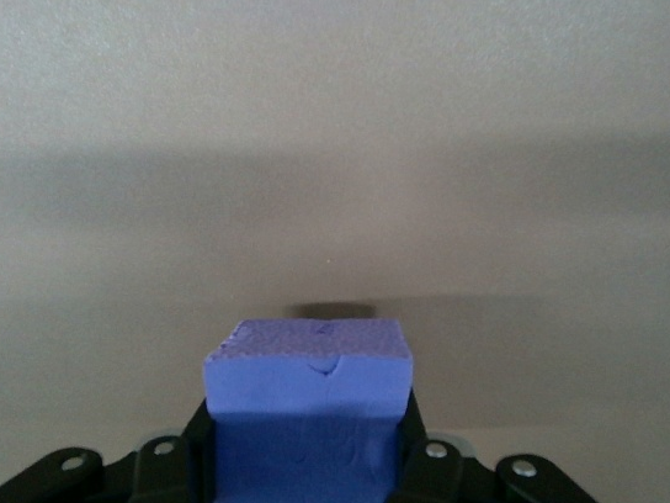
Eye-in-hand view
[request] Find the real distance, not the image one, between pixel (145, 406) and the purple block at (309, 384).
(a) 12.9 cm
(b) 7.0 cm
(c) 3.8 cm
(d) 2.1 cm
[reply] a
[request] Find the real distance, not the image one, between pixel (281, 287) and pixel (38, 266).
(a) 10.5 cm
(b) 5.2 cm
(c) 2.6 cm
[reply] a
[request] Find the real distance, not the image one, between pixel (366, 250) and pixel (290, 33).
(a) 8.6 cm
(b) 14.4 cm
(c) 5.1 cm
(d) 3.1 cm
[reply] a
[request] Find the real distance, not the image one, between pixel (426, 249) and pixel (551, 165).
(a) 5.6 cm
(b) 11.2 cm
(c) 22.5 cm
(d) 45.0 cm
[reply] a
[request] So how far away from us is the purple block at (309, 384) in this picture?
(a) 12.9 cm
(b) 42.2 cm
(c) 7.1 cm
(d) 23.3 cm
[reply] a
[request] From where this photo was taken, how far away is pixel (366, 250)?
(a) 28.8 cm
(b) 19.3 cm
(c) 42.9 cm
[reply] b
